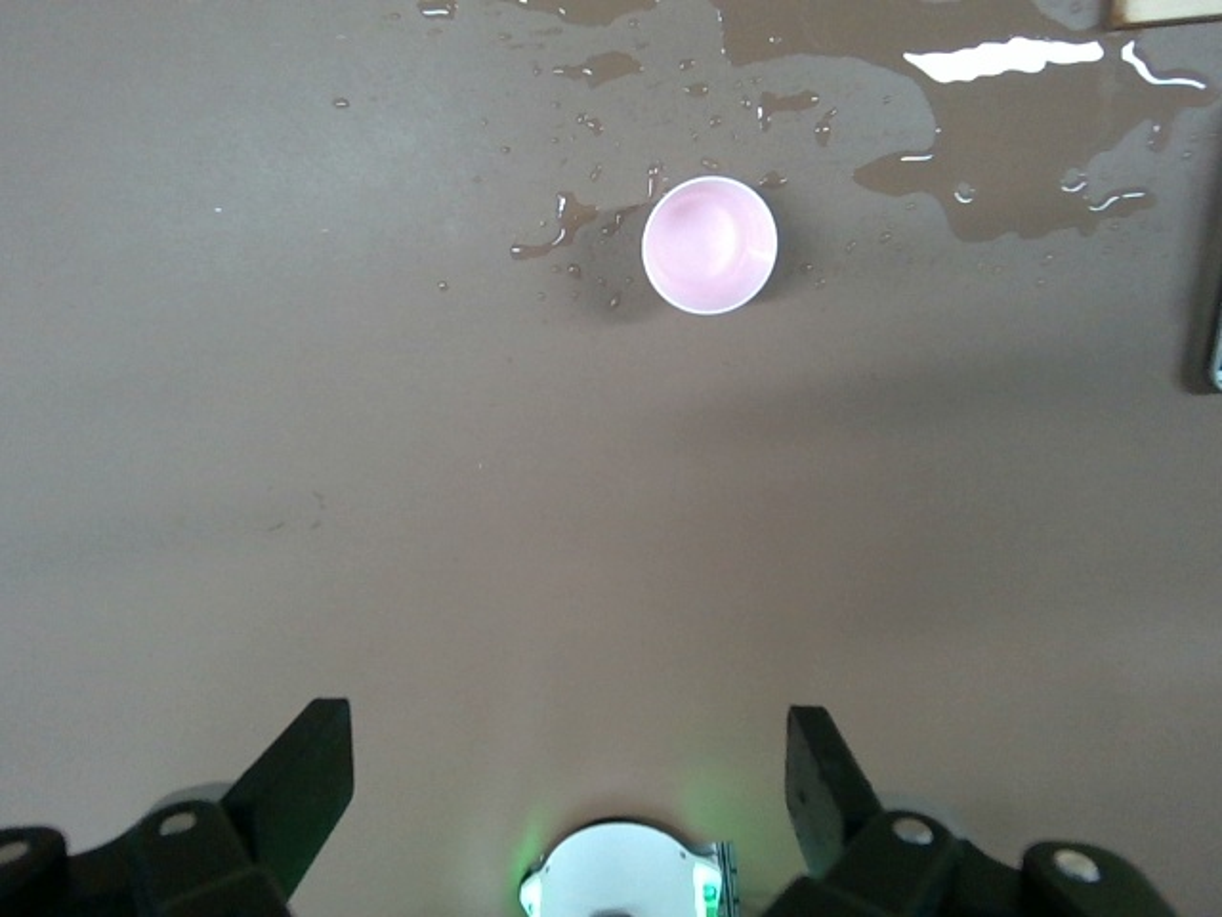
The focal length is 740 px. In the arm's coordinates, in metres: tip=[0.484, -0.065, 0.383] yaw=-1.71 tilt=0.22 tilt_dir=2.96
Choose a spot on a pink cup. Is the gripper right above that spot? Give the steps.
Pink cup: pixel (711, 234)
Going straight down, the gripper lands at: (606, 387)
Gap right in the picture ≈ 0.070 m
Gap up in the picture ≈ 0.106 m
Picture right, in the arm's axes = (cos(yaw), sin(yaw)) = (cos(-1.71), sin(-1.71)) = (-0.139, -0.990)
Picture up, in the arm's axes = (-sin(yaw), cos(yaw)) = (0.990, -0.139)
Move = gap right × picture right + gap up × picture up = 0.070 × (-0.139, -0.990) + 0.106 × (0.990, -0.139) = (0.095, -0.084) m
Target = tip + move = (0.484, -0.065) + (0.095, -0.084) = (0.579, -0.149) m
Distance to move = √(0.095² + (-0.084)²) = 0.127 m
Lined up (within 0.02 m)? 0.127 ≥ 0.02, so no
